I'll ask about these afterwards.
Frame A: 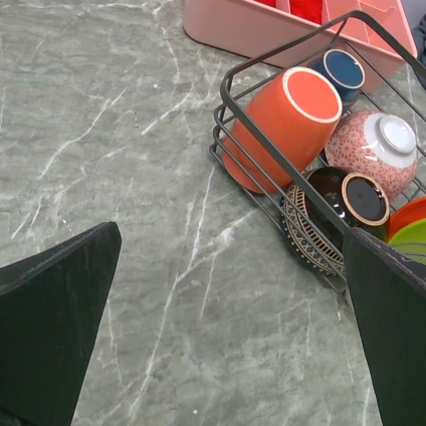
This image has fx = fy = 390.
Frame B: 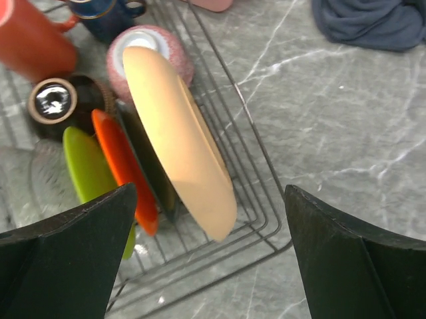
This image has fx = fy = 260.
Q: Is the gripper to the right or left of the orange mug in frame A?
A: left
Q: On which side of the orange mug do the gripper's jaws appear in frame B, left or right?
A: right
